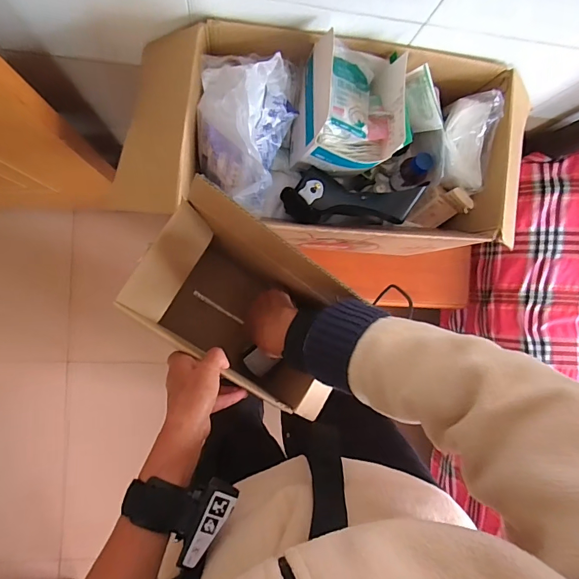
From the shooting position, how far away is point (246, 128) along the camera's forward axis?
48.2 cm

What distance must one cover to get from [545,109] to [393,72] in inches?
12.41

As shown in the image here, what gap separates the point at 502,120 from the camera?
574mm

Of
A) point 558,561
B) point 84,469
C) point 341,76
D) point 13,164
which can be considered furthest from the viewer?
point 84,469

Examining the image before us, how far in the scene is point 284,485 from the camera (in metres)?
0.383

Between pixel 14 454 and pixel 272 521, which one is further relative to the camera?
pixel 14 454

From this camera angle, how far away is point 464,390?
28.4 centimetres

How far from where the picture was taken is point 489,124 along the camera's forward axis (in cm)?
58.4

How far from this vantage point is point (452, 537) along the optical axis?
0.702 ft

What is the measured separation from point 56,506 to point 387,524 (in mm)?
1154

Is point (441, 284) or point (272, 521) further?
point (441, 284)

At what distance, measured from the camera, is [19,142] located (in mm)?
618

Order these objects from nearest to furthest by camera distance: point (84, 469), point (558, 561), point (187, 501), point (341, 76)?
point (558, 561) → point (187, 501) → point (341, 76) → point (84, 469)

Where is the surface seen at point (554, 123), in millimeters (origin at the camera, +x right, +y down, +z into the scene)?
(475, -298, 728)

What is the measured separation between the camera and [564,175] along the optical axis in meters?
0.758

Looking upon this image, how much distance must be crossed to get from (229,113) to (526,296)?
652mm

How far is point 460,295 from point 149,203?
617mm

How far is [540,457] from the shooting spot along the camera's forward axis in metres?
0.229

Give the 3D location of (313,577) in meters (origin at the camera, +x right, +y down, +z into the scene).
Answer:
(0.011, 0.139, 0.197)

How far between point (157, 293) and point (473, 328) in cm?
70.7

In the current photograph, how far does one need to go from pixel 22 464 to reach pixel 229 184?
104.7cm

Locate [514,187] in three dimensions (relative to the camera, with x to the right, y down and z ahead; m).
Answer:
(0.378, -0.170, 0.680)

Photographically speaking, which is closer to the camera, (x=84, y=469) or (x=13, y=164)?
(x=13, y=164)
